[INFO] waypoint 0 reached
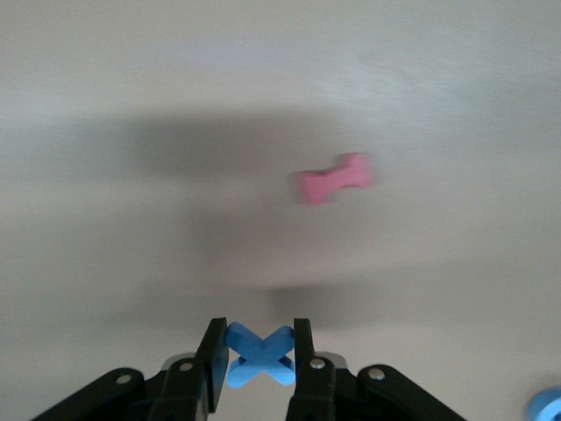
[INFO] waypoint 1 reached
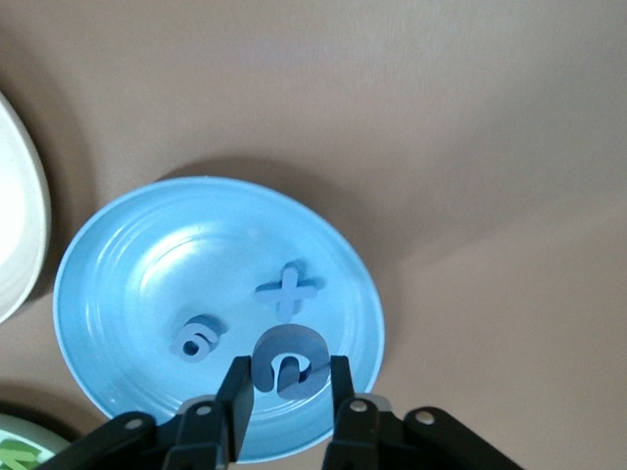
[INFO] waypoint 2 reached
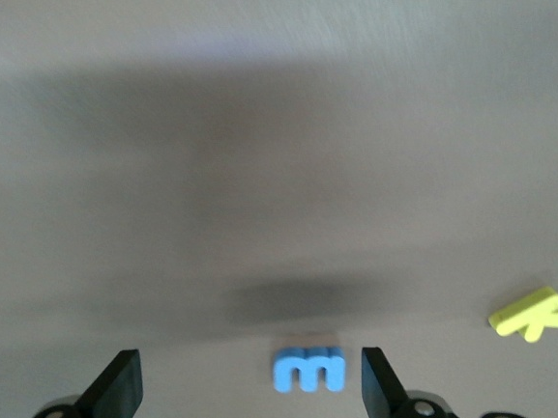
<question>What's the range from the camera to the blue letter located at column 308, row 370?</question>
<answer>0.189 m</answer>
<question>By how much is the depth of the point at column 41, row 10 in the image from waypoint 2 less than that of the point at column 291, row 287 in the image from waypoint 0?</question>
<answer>0.041 m</answer>
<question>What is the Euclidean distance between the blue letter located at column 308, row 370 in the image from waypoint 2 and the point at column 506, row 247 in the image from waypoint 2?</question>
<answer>0.112 m</answer>
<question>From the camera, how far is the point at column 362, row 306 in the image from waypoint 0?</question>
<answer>0.177 m</answer>
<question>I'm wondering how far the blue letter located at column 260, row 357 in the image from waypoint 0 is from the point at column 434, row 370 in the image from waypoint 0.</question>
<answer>0.105 m</answer>
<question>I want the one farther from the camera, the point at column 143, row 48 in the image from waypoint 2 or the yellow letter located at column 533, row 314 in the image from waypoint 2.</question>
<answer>the yellow letter located at column 533, row 314 in the image from waypoint 2</answer>
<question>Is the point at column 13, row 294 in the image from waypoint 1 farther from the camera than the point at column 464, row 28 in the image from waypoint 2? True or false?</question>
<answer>true</answer>
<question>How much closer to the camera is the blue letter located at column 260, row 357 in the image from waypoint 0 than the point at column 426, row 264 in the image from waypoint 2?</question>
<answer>0.030 m</answer>
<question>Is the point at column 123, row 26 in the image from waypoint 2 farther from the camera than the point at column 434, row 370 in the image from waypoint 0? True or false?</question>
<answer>false</answer>
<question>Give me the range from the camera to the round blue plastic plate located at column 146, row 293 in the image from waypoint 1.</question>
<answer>0.238 m</answer>
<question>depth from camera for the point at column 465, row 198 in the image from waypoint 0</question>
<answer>0.160 m</answer>
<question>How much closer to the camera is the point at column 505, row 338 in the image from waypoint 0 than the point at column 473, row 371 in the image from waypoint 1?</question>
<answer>0.079 m</answer>
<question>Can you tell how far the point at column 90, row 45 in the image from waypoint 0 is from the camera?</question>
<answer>0.148 m</answer>
